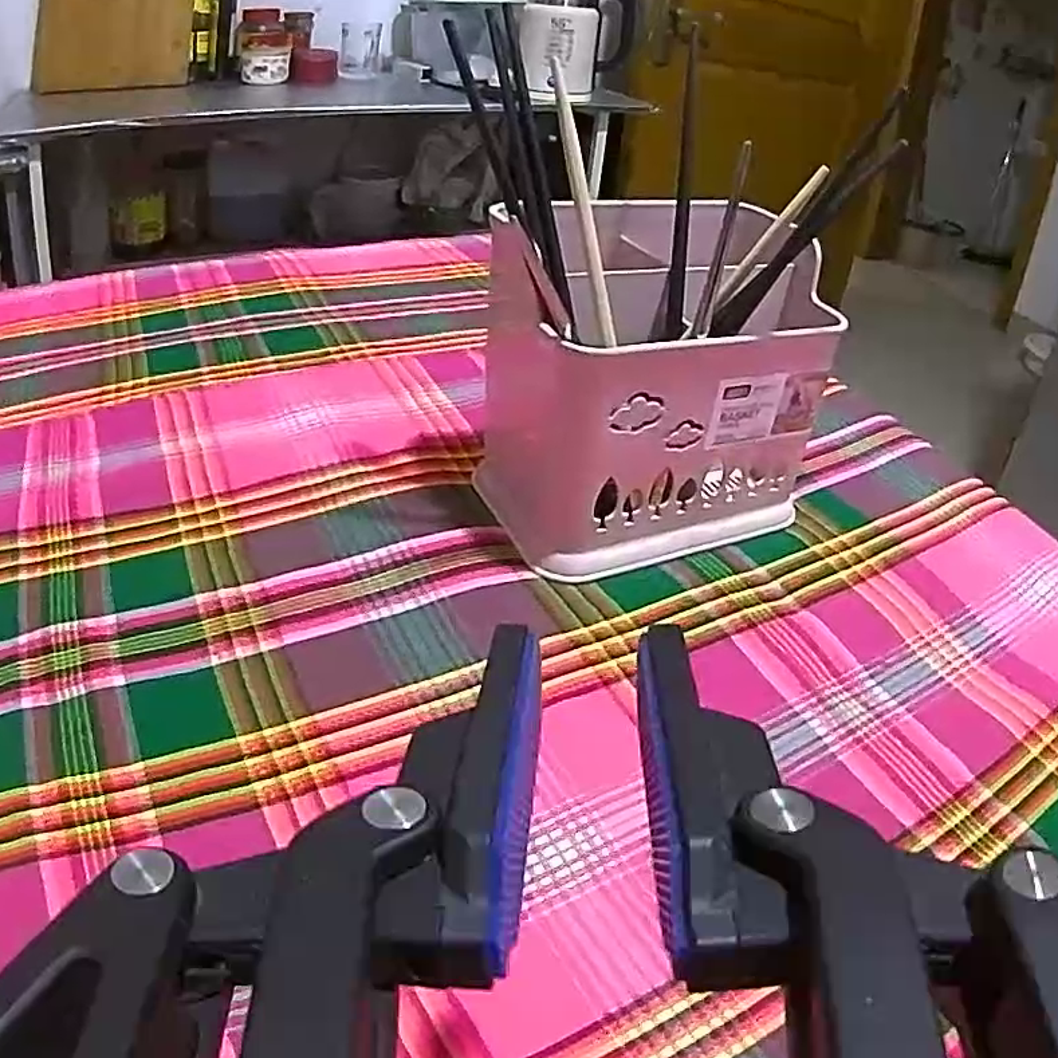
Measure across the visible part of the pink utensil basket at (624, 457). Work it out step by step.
True span ≈ 15.4 cm
Edge pixels: (487, 383), (818, 402)
Span in pixels = √((818 - 487)² + (402 - 383)²) = 332 px
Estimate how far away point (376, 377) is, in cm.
48.5
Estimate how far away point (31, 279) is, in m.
1.05
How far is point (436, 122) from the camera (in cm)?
160.5
